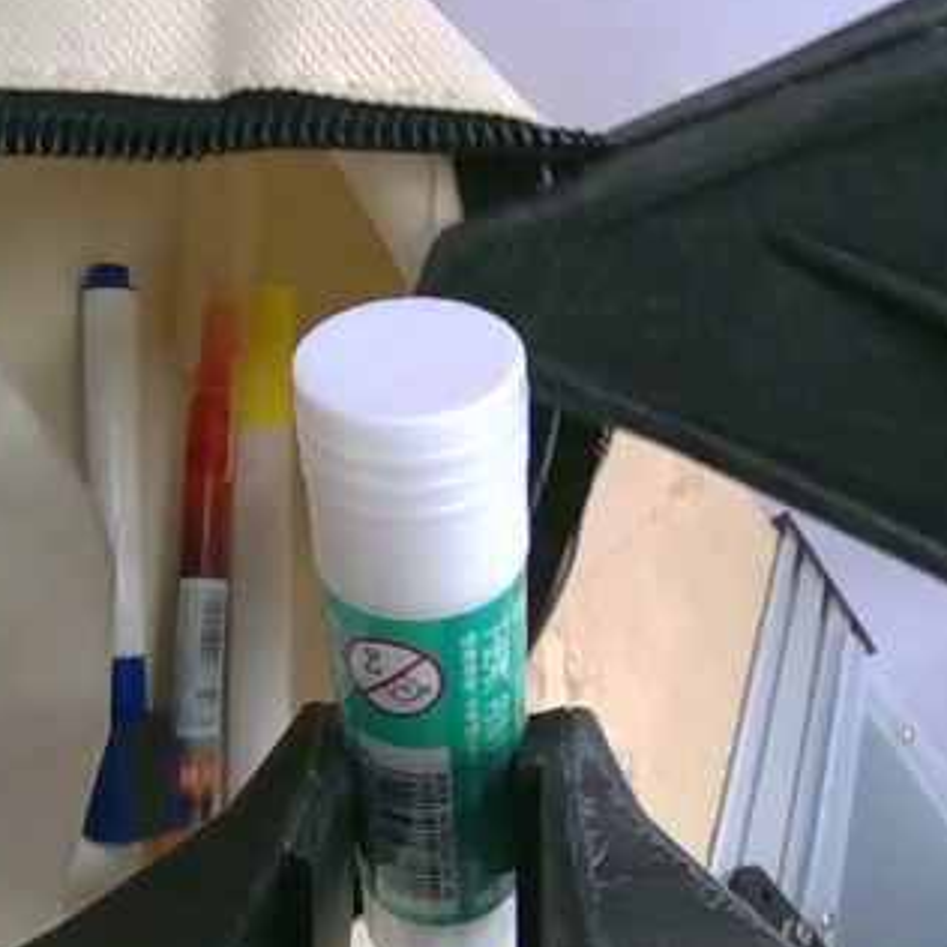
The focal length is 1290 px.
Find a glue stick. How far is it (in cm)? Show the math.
Location: (421, 567)
Opposite edges: (331, 641), (525, 641)
Span in the image = 525 - 331 = 194 px
True span ~ 1.7 cm
Distance from the camera = focal length * true span / span in the image = 1290 * 1.7 / 194 = 11.3 cm
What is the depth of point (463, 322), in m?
0.107
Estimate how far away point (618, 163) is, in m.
0.122
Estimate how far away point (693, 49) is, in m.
0.531
